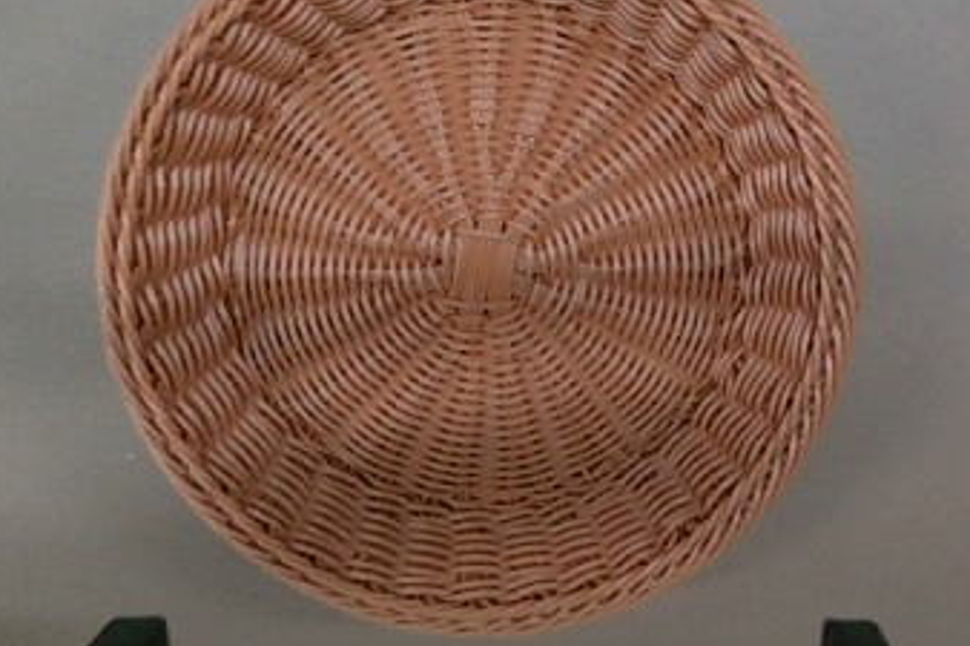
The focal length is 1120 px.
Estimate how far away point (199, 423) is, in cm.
44.5
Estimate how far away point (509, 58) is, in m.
0.452
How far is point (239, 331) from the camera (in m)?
0.469
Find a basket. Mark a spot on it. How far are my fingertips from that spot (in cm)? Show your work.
Where the fingertips would meet: pixel (504, 638), depth ≈ 16.3 cm
Basket: pixel (480, 259), depth ≈ 46.3 cm
Ahead = object depth - fingertip depth = 46.3 - 16.3 = 30.0 cm
Right of the fingertips ≈ -3.2 cm
Down from the fingertips ≈ -6.2 cm
Distance = √(ahead² + right² + down²) = √(30.0² + (-3.2)² + (-6.2)²) = 30.8 cm
